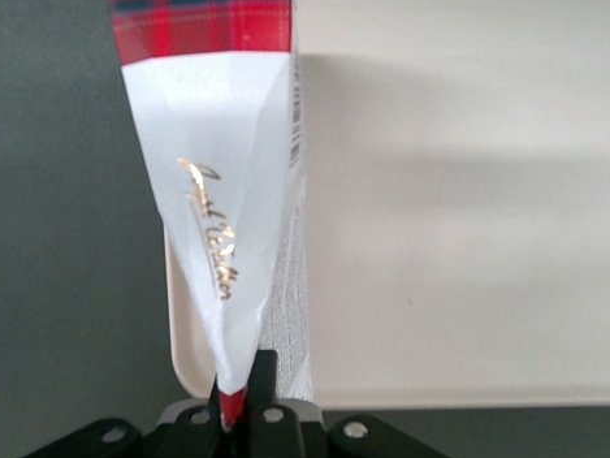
measured depth of the tray located at (487, 152): 269 millimeters
additional distance the spot at pixel (17, 155) beyond the spot at pixel (250, 314): 135 millimeters
straight-line distance the red cookie box located at (216, 191) to the tray located at (487, 152): 195 millimeters
range to the red cookie box located at (216, 191): 115 millimeters
farther item, the spot at pixel (212, 100) vs the spot at pixel (42, 175): the spot at pixel (42, 175)
